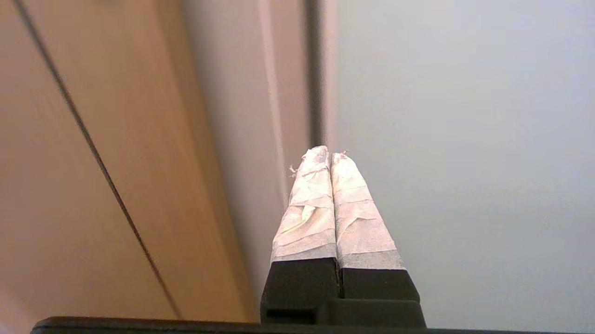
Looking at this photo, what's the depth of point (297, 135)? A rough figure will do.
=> 50 cm.
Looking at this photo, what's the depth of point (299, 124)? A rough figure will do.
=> 49 cm.
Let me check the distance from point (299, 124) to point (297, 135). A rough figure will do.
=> 2 cm or so.
